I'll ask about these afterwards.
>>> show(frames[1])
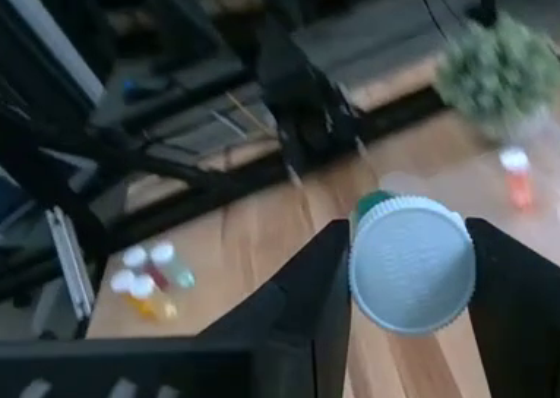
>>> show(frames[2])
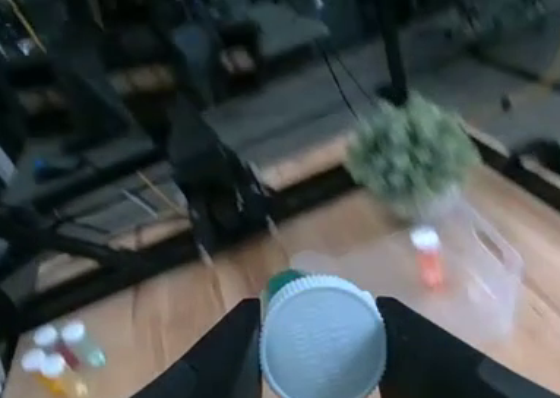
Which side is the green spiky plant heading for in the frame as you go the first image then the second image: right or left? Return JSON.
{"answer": "left"}

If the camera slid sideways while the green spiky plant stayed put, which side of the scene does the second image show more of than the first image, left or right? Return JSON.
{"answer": "right"}

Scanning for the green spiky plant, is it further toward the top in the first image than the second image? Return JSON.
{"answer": "yes"}

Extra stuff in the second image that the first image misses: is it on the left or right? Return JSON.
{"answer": "right"}

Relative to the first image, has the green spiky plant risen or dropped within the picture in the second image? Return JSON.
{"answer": "dropped"}

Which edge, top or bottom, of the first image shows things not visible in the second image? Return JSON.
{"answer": "bottom"}

